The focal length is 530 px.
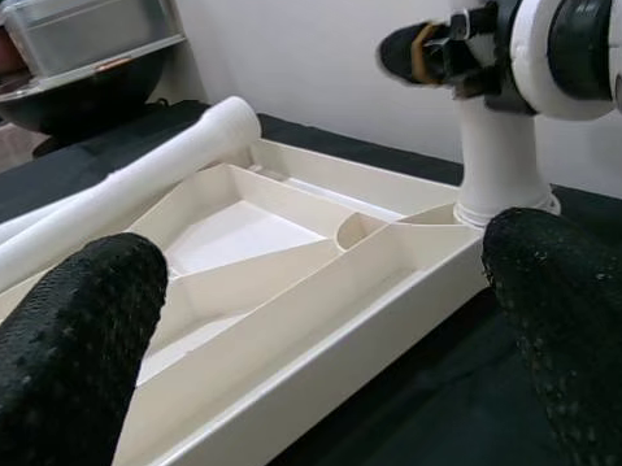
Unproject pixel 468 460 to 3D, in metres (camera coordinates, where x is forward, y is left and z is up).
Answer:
(0.205, -0.058, -0.085)

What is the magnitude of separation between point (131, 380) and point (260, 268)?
240mm

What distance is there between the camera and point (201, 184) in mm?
459

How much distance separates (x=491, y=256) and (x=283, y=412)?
5.86 inches

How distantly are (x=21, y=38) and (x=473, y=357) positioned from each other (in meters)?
0.861

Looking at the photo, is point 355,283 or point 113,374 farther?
point 355,283

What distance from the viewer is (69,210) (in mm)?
426

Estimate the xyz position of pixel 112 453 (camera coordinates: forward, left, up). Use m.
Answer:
(0.075, 0.028, -0.031)

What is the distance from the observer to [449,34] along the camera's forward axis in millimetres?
225

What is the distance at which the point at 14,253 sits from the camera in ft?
1.311

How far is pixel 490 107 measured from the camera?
0.244m

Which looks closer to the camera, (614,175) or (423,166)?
(614,175)

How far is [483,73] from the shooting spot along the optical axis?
22.4 centimetres

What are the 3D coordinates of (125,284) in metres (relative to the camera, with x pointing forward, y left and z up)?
(0.083, 0.029, -0.008)

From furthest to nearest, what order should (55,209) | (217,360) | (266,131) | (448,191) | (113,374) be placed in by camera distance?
1. (266,131)
2. (55,209)
3. (448,191)
4. (217,360)
5. (113,374)

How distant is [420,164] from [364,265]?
0.597ft

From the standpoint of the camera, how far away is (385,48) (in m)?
0.264

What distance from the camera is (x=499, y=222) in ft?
0.314

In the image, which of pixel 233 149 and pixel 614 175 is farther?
pixel 233 149

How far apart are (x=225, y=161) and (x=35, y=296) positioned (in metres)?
0.413

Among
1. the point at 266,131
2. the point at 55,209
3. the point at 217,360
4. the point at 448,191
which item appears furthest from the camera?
the point at 266,131

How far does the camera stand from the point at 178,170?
0.454 meters

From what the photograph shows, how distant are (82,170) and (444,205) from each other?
48.6 centimetres
